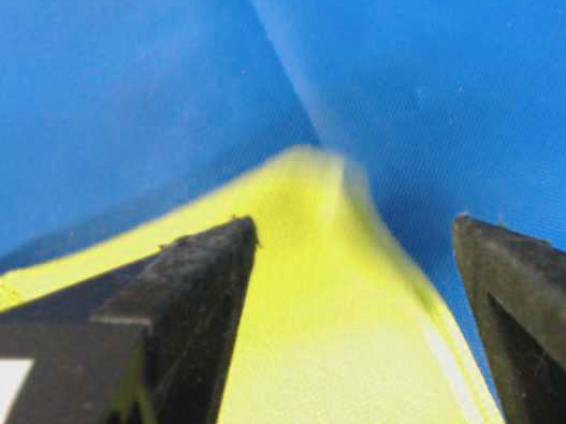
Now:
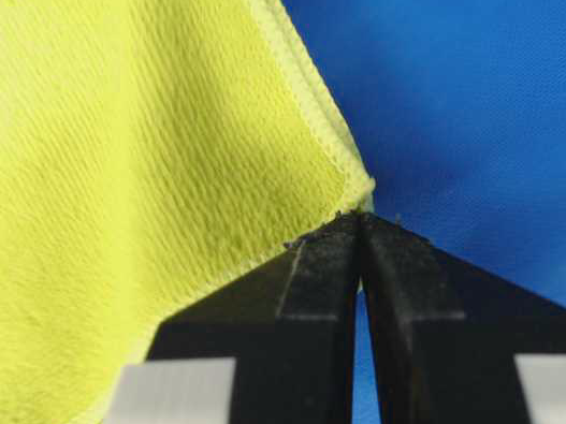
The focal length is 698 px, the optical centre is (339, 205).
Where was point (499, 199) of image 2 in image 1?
out of view
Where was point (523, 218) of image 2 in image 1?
out of view
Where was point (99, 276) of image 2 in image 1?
out of view
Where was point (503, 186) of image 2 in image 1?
out of view
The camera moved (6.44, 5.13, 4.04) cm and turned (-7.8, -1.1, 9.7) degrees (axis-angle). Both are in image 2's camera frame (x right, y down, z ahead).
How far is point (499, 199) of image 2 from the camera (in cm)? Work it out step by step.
Same point in image 1: out of view, so can't triangulate
Depth by eye ≈ 19.9 cm
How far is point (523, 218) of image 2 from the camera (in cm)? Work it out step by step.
Same point in image 1: out of view, so can't triangulate
Depth by eye ≈ 19.8 cm
